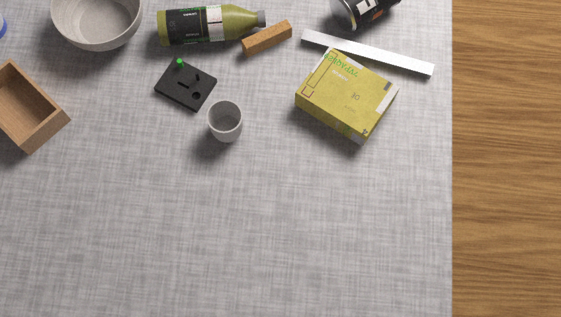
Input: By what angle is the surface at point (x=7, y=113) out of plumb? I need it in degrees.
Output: about 90°
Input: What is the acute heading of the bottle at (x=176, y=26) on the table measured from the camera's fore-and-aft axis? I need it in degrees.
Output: about 83°
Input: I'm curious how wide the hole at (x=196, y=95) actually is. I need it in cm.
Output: about 1.5 cm
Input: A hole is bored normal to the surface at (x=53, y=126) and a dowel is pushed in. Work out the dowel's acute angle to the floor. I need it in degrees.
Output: about 0°
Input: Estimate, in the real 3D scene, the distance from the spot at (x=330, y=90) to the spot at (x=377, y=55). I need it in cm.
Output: about 12.4 cm
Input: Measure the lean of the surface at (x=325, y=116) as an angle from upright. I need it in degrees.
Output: about 0°
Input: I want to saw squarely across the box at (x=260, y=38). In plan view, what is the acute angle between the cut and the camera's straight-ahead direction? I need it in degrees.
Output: about 28°
